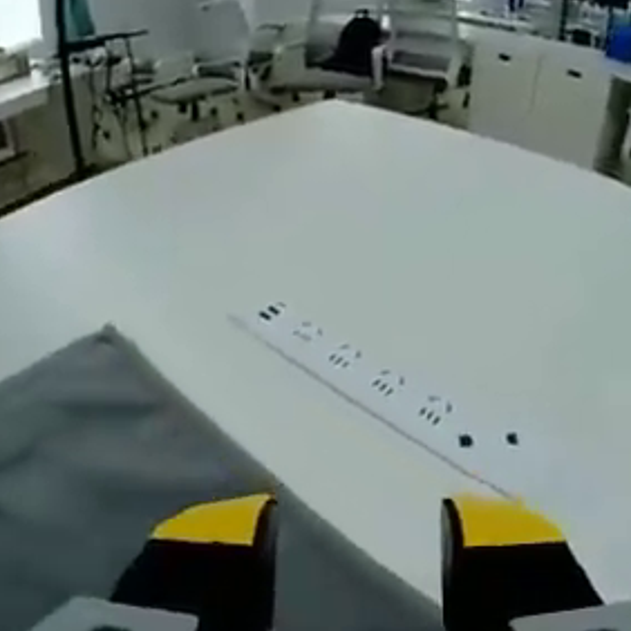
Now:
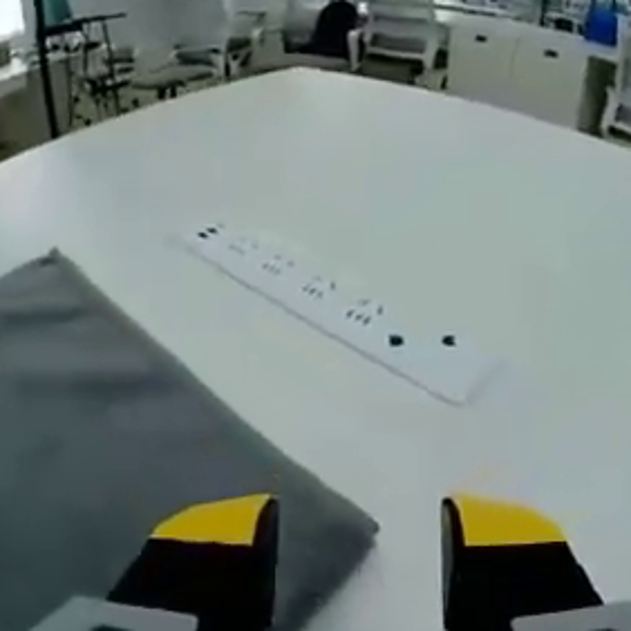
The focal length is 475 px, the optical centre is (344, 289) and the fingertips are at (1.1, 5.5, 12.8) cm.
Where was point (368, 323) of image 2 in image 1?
[438, 421]
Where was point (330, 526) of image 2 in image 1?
[380, 627]
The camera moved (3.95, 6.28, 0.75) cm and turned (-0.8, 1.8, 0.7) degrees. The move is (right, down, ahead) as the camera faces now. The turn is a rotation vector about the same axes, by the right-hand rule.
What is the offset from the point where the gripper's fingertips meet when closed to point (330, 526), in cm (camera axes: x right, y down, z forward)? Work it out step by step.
In image 1: (380, 627)
Lens distortion: too large to triangulate
Depth by eye ≈ 19.5 cm
Right of the camera ≈ -0.7 cm
Down from the camera ≈ 10.7 cm
From the fingertips = (right, down, depth) - fingertips = (-0.7, 10.7, 19.5) - (1.1, 5.5, 12.8) = (-1.8, 5.2, 6.7) cm
If I closed now, would that point be between the fingertips? no
